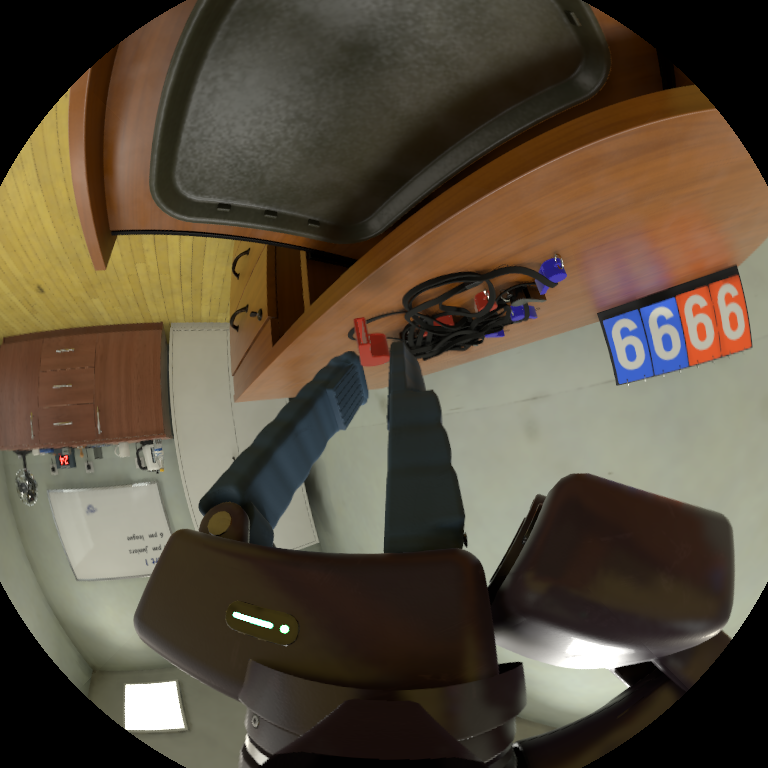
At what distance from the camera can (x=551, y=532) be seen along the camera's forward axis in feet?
0.13

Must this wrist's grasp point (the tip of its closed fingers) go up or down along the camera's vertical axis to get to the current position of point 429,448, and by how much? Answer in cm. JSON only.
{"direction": "down", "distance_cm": 3.6}

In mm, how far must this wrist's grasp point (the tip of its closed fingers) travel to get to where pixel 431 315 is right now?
126

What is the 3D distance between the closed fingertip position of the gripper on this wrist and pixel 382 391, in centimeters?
105.4

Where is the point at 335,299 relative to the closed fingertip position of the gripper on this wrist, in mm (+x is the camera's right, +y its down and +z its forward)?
(-50, -61, 28)

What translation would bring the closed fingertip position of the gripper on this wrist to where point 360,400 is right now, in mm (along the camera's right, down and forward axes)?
(-23, 26, -15)

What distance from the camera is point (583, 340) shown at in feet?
1.81

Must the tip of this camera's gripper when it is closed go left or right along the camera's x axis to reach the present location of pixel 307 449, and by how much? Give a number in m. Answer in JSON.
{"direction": "left", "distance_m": 0.047}

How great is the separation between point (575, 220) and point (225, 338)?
2.02 meters

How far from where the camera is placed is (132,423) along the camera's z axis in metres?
1.07

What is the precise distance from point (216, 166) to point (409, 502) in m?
0.27

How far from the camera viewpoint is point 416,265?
180mm

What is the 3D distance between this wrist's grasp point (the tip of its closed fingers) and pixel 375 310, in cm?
8.7

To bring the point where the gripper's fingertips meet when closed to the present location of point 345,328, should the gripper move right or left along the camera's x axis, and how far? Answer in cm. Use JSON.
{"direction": "left", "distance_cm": 5.0}

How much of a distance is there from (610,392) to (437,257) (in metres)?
0.66

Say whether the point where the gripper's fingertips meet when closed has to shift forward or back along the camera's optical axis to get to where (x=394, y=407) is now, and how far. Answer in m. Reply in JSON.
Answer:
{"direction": "back", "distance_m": 0.084}

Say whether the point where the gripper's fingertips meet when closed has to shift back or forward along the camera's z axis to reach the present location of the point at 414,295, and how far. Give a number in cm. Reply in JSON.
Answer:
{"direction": "forward", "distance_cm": 3.5}

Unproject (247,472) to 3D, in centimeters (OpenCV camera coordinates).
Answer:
(-5.5, 3.6, 9.1)

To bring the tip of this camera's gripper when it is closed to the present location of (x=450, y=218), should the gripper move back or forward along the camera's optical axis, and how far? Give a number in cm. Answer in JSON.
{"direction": "back", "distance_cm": 6.4}

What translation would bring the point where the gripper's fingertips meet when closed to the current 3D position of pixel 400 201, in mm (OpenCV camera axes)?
(11, -177, 33)
